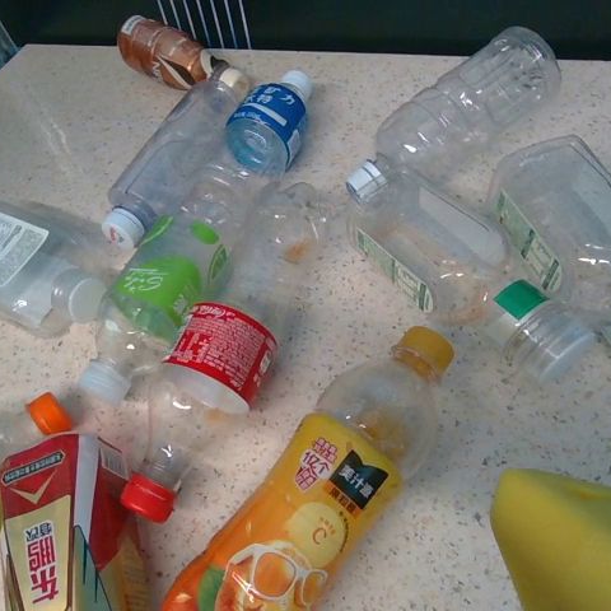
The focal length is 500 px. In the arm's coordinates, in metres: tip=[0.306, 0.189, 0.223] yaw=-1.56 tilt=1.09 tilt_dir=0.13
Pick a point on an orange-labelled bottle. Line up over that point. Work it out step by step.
Orange-labelled bottle: pixel (278, 556)
Spot straight below the gripper: (327, 595)
Error right in the image ≈ -0.019 m
Error up in the image ≈ 0.014 m
Image right, in the arm's axes = (cos(yaw), sin(yaw)) = (cos(-1.56), sin(-1.56)) = (0.011, -1.000)
Image up, in the arm's axes = (-sin(yaw), cos(yaw)) = (1.000, 0.011)
Move = error right × image right + error up × image up = -0.019 × (0.011, -1.000) + 0.014 × (1.000, 0.011) = (0.014, 0.019) m
Goal = tip + move = (0.306, 0.189) + (0.014, 0.019) = (0.320, 0.208) m
Distance to move = √(0.014² + 0.019²) = 0.024 m
Lined up before moving (within 0.02 m)? 0.024 ≥ 0.02, so no
